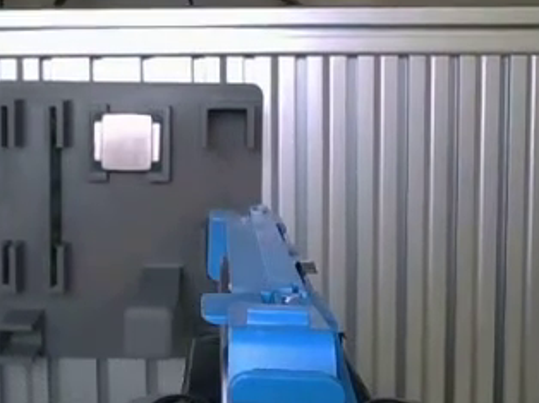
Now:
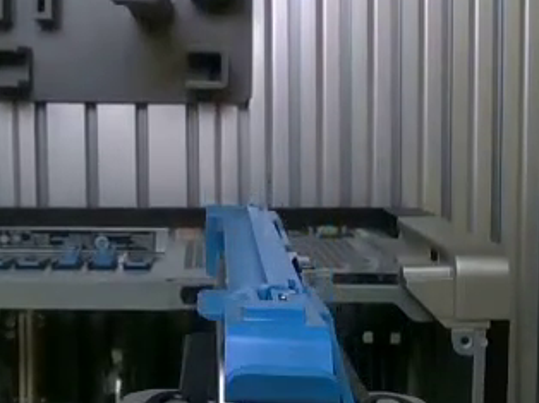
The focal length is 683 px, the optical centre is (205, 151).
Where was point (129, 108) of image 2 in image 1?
[139, 363]
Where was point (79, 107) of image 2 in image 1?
[91, 362]
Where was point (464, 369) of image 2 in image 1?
out of view
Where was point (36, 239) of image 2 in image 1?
out of view
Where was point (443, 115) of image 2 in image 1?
[443, 369]
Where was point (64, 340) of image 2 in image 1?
out of view
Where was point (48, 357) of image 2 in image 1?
out of view
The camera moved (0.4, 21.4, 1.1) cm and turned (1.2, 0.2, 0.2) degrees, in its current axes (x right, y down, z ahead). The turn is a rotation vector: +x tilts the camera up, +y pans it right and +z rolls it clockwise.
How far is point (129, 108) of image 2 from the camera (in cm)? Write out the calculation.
Match in image 1: (139, 363)
Lens distortion: small
With the camera's turn undone = (139, 363) rotated by (-1.2, -0.2, -0.2) degrees = (137, 379)
Shift in y = 379 - 108 = 271 px
Pixels from centre = 379 - 151 = 228 px
Depth = (focal length * move down - pixels from centre * move ahead) / shift = (683 * 21.4 - 228 * 1.1) / 271 = (14616.2 - 250.8) / 271 = 14365.4 / 271 = 53.0 cm
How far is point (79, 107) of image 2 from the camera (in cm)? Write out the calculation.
Match in image 1: (91, 362)
Lens distortion: small
With the camera's turn undone = (91, 362) rotated by (-1.2, -0.2, -0.2) degrees = (89, 378)
Shift in y = 378 - 107 = 271 px
Pixels from centre = 378 - 151 = 227 px
Depth = (focal length * move down - pixels from centre * move ahead) / shift = (683 * 21.4 - 227 * 1.1) / 271 = (14616.2 - 249.7) / 271 = 14366.5 / 271 = 53.0 cm
